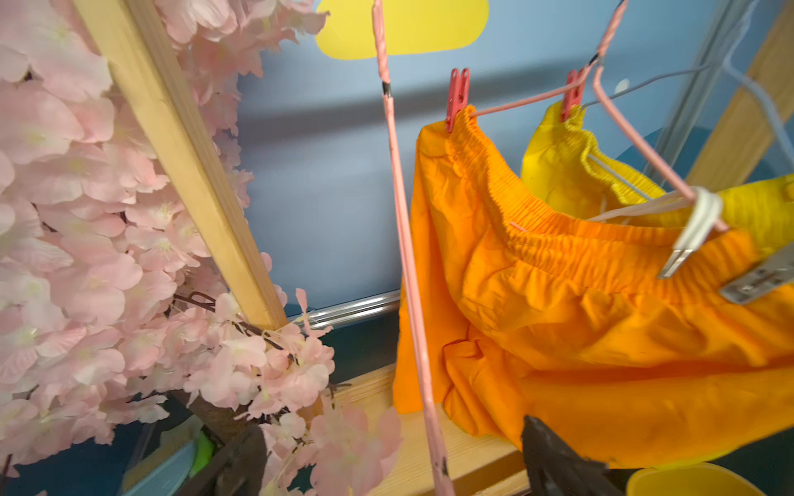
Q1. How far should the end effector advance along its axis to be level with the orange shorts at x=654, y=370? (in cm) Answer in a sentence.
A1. The along-axis distance from the fingertips to the orange shorts at x=654, y=370 works out to 10.3 cm.

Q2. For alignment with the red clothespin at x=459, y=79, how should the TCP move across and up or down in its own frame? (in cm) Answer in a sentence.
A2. In gripper coordinates, pointing the fingers straight at the red clothespin at x=459, y=79 calls for a shift of 7.0 cm right and 12.2 cm up.

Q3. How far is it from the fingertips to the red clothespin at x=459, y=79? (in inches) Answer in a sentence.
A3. Distance from the claw tips to the red clothespin at x=459, y=79 is estimated at 12.2 in.

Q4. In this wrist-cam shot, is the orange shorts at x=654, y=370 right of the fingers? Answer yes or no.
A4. Yes

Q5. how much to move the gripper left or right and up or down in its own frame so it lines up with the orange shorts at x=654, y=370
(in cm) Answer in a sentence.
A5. To line the gripper up with the orange shorts at x=654, y=370 in its own frame, it should move 21.3 cm right and 8.1 cm down.

